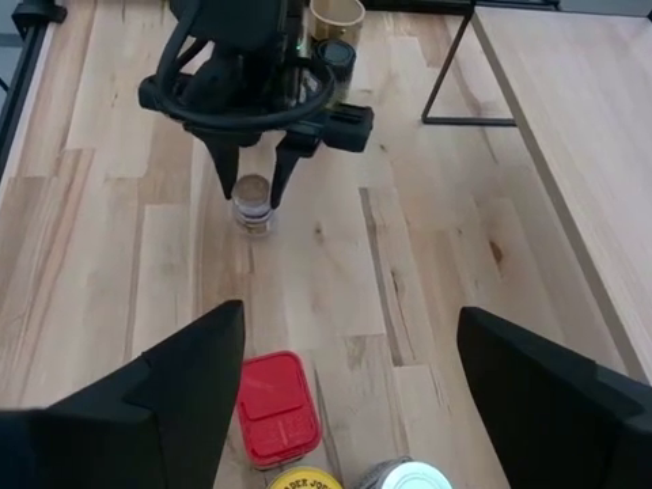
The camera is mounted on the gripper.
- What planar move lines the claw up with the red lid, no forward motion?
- left by 1.3in, then down by 5.7in
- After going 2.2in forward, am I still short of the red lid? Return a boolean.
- true
